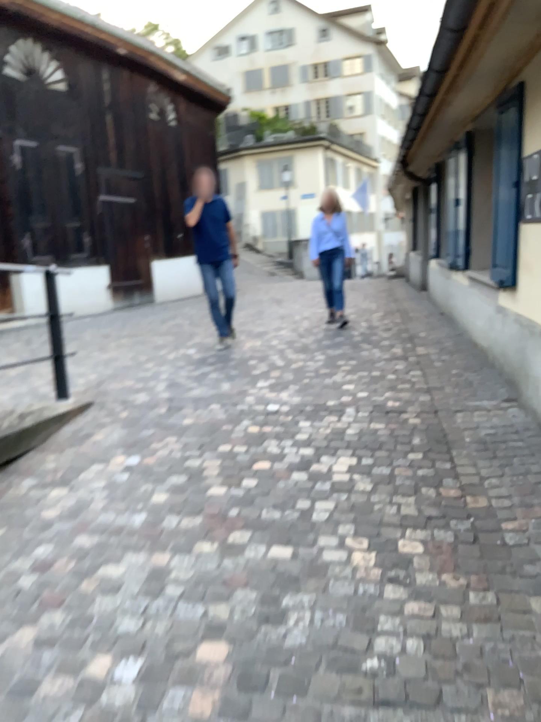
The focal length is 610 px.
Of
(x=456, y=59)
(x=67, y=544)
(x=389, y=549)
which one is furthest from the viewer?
(x=456, y=59)

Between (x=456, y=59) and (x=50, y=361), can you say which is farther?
(x=50, y=361)

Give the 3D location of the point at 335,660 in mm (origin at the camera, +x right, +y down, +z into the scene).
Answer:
(202, 938, 1856)

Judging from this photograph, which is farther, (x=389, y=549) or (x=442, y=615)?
(x=389, y=549)

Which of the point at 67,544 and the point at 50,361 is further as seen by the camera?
the point at 50,361

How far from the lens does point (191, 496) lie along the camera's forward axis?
2957 mm

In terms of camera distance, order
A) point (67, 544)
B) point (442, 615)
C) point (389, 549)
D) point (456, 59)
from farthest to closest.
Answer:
point (456, 59) → point (67, 544) → point (389, 549) → point (442, 615)

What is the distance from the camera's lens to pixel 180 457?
3428mm

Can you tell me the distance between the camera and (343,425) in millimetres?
3762

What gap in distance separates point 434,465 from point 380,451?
0.33 metres

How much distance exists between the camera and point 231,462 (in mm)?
3324

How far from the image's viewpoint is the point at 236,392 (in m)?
4.57

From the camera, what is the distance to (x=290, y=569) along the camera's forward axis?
91.4 inches

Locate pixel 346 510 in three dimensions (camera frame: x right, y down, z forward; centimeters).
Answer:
(35, 71, 273)

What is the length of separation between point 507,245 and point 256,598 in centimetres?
300

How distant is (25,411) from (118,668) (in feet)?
8.82

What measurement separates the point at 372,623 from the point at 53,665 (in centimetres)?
103

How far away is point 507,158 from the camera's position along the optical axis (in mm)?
4043

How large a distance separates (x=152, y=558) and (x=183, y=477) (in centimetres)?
75

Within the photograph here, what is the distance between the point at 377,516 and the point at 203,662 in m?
1.07

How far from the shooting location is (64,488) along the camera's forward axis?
10.3 feet

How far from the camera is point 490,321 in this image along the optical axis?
4.67m

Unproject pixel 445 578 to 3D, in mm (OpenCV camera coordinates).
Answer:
(639, 817, 2203)
